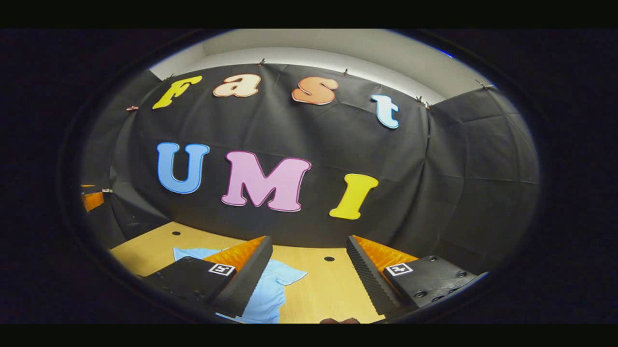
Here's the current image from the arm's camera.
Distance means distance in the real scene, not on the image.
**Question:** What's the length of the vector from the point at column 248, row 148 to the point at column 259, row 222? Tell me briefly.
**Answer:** Roughly 403mm.

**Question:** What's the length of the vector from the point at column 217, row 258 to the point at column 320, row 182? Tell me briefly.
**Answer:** Roughly 594mm.

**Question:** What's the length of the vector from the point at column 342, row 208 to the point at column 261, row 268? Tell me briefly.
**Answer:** Roughly 657mm.

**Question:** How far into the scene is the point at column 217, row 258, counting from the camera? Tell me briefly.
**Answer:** I'd estimate 81mm.

